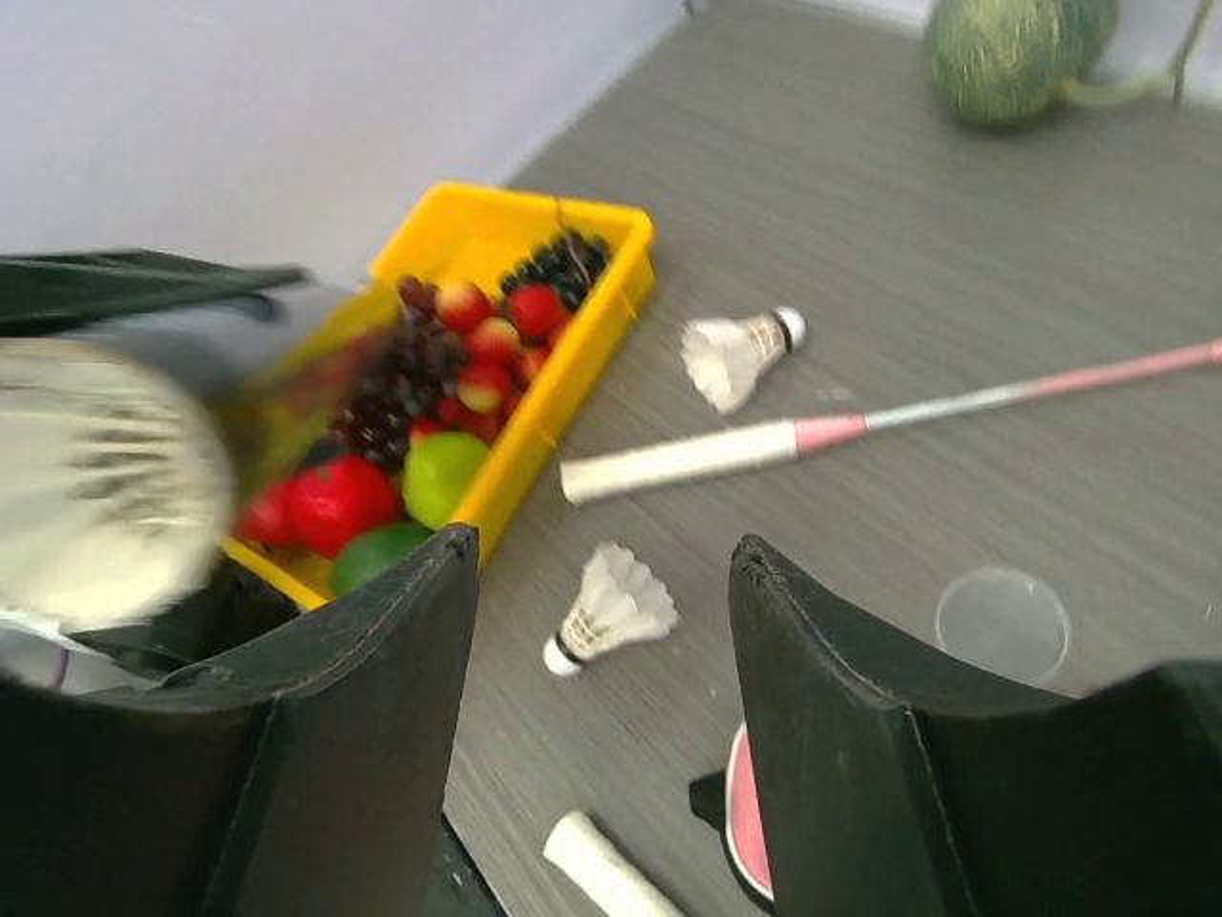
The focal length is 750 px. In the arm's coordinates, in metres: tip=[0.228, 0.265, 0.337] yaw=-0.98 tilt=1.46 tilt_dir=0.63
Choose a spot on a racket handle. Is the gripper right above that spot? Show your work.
Racket handle: at (749, 447)
Going straight down, the gripper lands at: (816, 796)
Error right in the picture ≈ -0.010 m
Error up in the picture ≈ 0.206 m
Picture right, in the arm's axes = (cos(yaw), sin(yaw)) = (cos(-0.98), sin(-0.98)) = (0.557, -0.830)
Picture up, in the arm's axes = (-sin(yaw), cos(yaw)) = (0.830, 0.557)
Move = error right * picture right + error up * picture up = -0.010 * (0.557, -0.830) + 0.206 * (0.830, 0.557) = (0.165, 0.123) m
Target = tip + move = (0.228, 0.265) + (0.165, 0.123) = (0.393, 0.388) m
Distance to move = sqrt(0.165^2 + 0.123^2) = 0.206 m
Lined up (within 0.02 m)? 0.206 >= 0.02, so no
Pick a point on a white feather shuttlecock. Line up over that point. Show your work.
White feather shuttlecock: at (625, 606)
Going straight down, the gripper lands at: (816, 796)
Error right in the picture ≈ -0.090 m
Error up in the picture ≈ 0.100 m
Picture right, in the arm's axes = (cos(yaw), sin(yaw)) = (cos(-0.98), sin(-0.98)) = (0.557, -0.830)
Picture up, in the arm's axes = (-sin(yaw), cos(yaw)) = (0.830, 0.557)
Move = error right * picture right + error up * picture up = -0.090 * (0.557, -0.830) + 0.100 * (0.830, 0.557) = (0.033, 0.130) m
Target = tip + move = (0.228, 0.265) + (0.033, 0.130) = (0.261, 0.395) m
Distance to move = sqrt(0.033^2 + 0.130^2) = 0.134 m
Lined up to begin with (within 0.02 m)? 0.134 >= 0.02, so no
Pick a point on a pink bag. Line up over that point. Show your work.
Pink bag: at (722, 803)
Going straight down, the gripper lands at: (816, 796)
Error right in the picture ≈ -0.044 m
Error up in the picture ≈ -0.005 m
Picture right, in the arm's axes = (cos(yaw), sin(yaw)) = (cos(-0.98), sin(-0.98)) = (0.557, -0.830)
Picture up, in the arm's axes = (-sin(yaw), cos(yaw)) = (0.830, 0.557)
Move = error right * picture right + error up * picture up = -0.044 * (0.557, -0.830) + (-0.005) * (0.830, 0.557) = (-0.029, 0.034) m
Target = tip + move = (0.228, 0.265) + (-0.029, 0.034) = (0.199, 0.299) m
Distance to move = sqrt((-0.029)^2 + 0.034^2) = 0.045 m
Lined up to begin with (within 0.02 m)? 0.045 >= 0.02, so no
